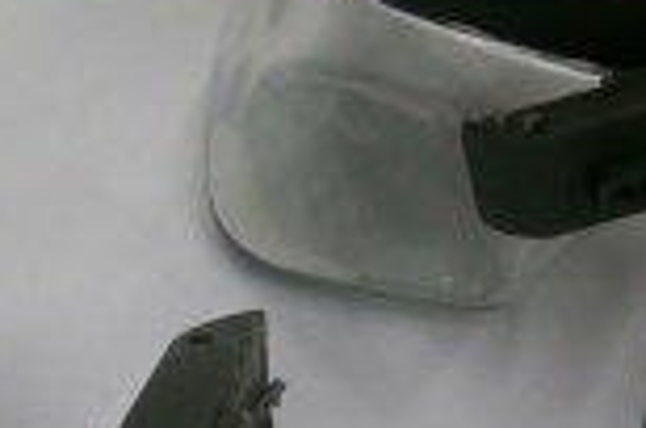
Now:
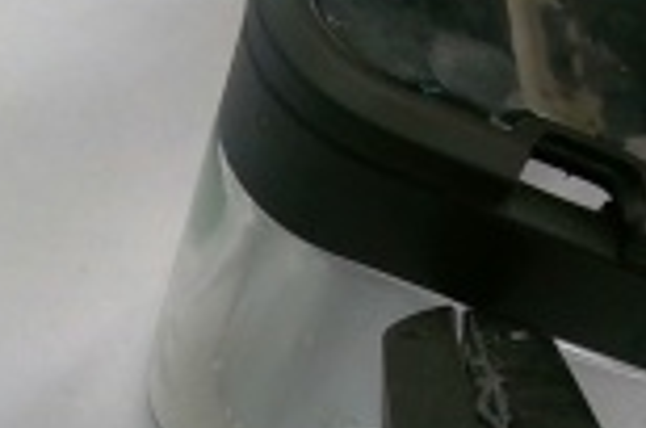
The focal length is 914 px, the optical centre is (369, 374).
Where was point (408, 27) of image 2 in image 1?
out of view
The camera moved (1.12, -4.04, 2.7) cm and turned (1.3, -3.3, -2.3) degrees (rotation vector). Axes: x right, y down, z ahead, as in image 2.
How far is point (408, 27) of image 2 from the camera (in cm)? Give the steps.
Same point in image 1: out of view, so can't triangulate
Estimated depth ≈ 9.3 cm
